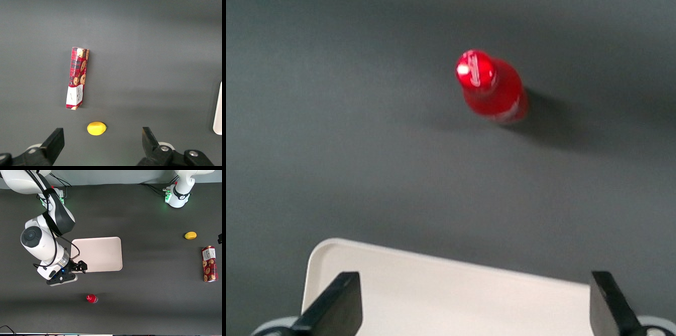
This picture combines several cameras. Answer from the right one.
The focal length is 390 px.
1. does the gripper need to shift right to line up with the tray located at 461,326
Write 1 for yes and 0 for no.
0
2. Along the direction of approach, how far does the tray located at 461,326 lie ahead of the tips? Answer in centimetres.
Around 27.1 cm to go.
